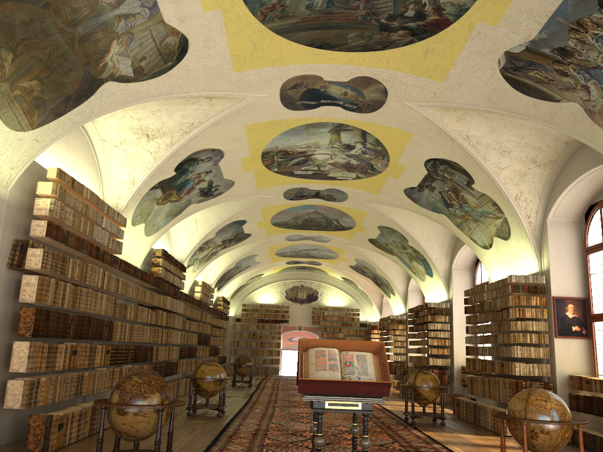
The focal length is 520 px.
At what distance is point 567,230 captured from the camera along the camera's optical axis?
519 inches

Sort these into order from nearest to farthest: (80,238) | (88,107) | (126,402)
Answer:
(126,402)
(88,107)
(80,238)

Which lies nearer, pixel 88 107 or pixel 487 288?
pixel 88 107

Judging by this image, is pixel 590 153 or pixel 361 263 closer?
pixel 590 153

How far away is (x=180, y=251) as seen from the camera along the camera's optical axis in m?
20.8

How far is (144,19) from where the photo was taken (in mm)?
8134

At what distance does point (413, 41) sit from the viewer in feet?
31.3

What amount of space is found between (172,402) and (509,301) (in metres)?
9.00

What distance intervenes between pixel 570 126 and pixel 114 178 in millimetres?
10225

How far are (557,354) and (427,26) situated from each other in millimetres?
8348

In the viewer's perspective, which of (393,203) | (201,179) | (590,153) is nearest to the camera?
(590,153)

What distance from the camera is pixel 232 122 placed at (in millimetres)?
12634

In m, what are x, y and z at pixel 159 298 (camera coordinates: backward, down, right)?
(-16.66, 1.99, -4.52)

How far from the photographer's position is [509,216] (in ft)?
45.1

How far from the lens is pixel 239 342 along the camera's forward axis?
36.7m

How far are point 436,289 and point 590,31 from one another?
611 inches

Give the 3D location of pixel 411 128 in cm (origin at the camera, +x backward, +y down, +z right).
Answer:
(-1283, -265, 271)

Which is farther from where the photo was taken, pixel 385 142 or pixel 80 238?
pixel 385 142

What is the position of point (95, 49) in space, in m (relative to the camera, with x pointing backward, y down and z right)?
(-8.16, -2.92, -3.23)

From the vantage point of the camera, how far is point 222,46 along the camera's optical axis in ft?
31.2

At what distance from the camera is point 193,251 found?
21.1 meters

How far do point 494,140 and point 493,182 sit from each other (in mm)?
1298

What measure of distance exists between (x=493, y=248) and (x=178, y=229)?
11575mm
